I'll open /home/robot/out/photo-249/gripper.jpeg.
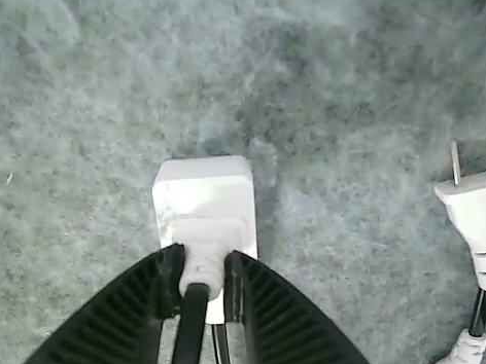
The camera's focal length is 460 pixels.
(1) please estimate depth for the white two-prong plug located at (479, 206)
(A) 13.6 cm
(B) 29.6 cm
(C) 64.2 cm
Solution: A
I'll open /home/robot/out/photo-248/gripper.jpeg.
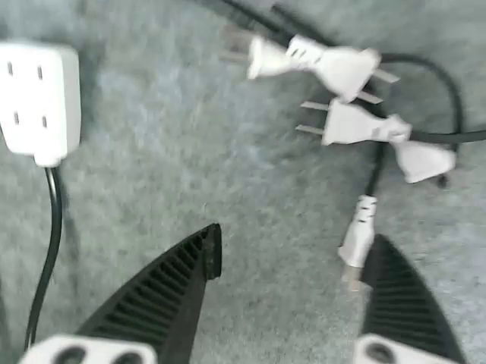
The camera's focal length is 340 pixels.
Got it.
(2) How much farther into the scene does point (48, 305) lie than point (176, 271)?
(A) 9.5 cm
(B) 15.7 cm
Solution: A
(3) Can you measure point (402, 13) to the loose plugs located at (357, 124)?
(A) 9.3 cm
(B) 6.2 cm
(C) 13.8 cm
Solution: B
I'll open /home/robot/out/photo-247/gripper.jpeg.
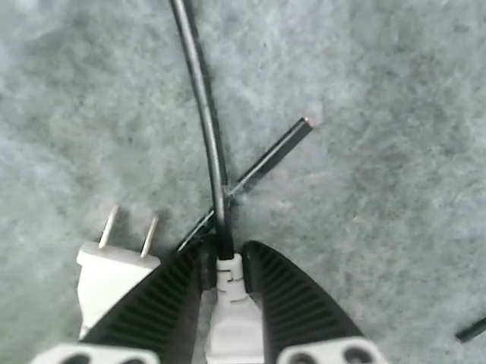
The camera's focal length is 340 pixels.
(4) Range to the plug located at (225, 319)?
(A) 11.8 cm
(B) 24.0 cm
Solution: A
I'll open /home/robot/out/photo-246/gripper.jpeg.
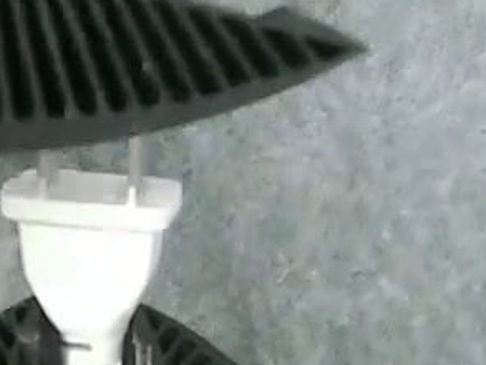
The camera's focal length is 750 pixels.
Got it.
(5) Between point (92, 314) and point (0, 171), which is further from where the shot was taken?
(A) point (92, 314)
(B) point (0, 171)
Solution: B
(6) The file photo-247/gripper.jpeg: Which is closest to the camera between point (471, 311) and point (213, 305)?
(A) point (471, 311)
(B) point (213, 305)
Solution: B
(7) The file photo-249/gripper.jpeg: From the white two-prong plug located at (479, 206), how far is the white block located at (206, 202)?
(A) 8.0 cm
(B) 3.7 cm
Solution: A
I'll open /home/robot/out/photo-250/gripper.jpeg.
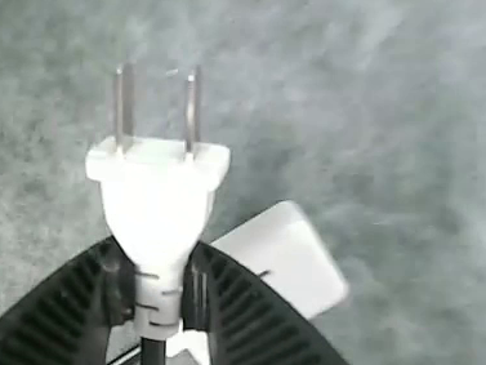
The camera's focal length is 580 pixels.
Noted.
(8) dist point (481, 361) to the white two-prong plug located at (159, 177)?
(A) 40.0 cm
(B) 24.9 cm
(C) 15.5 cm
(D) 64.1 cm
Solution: C
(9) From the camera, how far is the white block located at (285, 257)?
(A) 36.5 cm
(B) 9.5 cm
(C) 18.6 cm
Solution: C
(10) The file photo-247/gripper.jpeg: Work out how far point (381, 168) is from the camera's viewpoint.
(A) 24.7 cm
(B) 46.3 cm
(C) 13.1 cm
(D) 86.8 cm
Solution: C
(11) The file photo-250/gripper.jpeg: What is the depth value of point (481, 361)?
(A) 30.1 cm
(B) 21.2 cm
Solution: B
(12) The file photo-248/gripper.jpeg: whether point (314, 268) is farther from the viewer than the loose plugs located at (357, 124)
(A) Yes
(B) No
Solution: A
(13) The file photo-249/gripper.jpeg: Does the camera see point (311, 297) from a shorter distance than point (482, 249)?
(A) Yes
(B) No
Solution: B
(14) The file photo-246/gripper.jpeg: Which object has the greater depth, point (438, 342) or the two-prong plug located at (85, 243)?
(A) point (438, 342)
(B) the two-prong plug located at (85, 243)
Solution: A
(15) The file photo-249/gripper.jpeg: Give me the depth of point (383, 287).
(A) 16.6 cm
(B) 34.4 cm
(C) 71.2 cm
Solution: A
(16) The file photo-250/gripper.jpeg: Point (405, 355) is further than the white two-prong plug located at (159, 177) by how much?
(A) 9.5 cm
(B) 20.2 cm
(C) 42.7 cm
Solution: A
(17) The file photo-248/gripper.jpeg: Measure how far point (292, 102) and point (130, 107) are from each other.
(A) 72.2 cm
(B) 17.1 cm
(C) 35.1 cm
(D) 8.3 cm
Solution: D
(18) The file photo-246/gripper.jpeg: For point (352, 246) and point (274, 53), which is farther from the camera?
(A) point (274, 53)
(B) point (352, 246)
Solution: B
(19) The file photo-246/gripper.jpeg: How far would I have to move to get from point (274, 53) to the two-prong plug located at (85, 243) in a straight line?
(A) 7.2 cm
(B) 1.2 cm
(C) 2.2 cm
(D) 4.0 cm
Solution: D
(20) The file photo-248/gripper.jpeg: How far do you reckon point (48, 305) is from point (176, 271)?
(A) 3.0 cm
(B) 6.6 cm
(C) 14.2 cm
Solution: C
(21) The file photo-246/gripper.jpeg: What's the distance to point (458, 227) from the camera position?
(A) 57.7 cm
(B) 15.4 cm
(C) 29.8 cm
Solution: C
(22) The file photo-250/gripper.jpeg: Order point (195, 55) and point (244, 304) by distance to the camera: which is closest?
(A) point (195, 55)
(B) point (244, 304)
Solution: B
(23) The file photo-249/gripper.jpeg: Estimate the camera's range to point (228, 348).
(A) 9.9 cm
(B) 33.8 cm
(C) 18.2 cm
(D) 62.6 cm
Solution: C
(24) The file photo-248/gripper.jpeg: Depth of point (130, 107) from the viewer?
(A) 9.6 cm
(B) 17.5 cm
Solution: B
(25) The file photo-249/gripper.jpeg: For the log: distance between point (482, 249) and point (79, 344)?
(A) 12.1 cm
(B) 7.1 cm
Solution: A
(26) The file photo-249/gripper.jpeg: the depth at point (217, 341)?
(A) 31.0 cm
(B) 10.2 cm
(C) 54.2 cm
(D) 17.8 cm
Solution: D
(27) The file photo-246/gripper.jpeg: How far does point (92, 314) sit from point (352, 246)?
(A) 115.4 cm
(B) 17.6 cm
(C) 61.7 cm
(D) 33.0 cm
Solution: B
